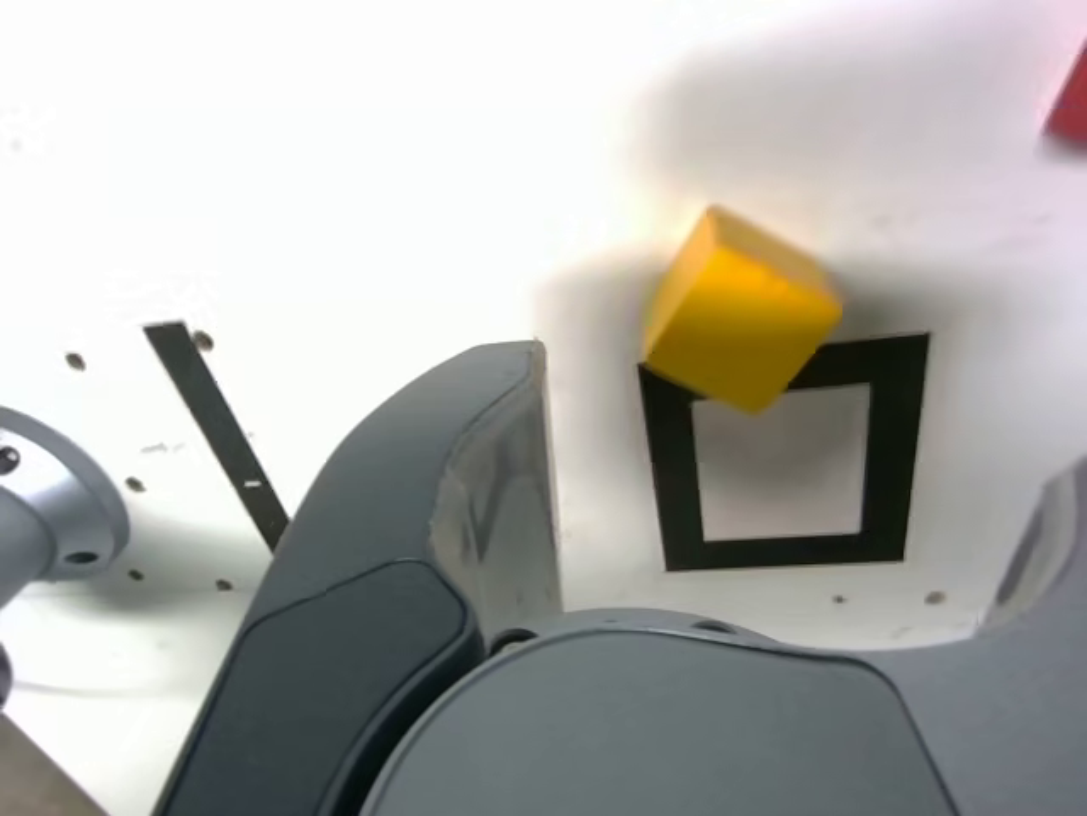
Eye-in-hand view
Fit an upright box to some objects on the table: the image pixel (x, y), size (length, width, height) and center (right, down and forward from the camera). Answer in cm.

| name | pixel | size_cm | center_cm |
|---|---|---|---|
| yellow cube | [739, 310] | [4.3, 4.2, 4.0] | [5.7, -3.2, 20.2] |

